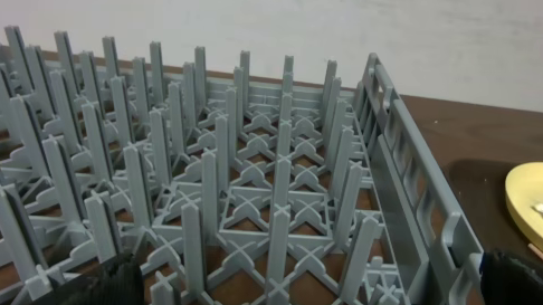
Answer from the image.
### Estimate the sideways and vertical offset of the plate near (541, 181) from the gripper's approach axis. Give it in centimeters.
Move 27.4 cm to the right and 15.6 cm down.

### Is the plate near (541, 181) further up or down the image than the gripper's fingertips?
The plate near (541, 181) is further up in the image.

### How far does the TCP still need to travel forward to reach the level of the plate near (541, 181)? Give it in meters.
0.291 m from the fingertips.

